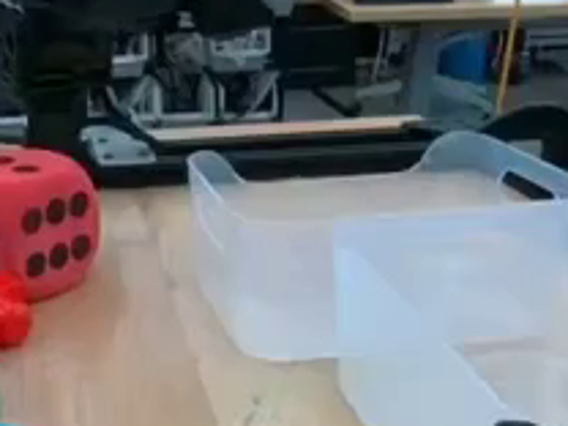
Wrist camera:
Q1. Is point (146, 424) less than 11 inches from the camera?
A1. No.

Q2. Is point (260, 359) less than 30 inches from the camera?
A2. Yes.

Q3. Is point (542, 279) less than 34 inches from the camera?
A3. Yes.

Q4. Is point (173, 334) less than 30 inches from the camera?
A4. Yes.

Q5. Is point (293, 331) less than 10 inches from the camera?
A5. No.

Q6. Is point (110, 238) less than 40 inches from the camera?
A6. Yes.

